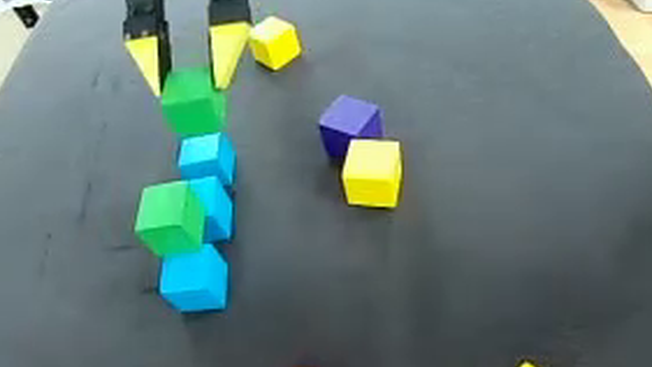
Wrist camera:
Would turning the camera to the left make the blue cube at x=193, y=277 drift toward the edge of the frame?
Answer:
no
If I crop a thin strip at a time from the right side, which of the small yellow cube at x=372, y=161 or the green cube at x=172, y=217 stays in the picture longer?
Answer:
the green cube
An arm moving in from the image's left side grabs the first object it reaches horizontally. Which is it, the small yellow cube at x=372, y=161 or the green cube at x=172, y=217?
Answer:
the green cube
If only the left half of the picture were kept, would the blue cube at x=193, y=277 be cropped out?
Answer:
no
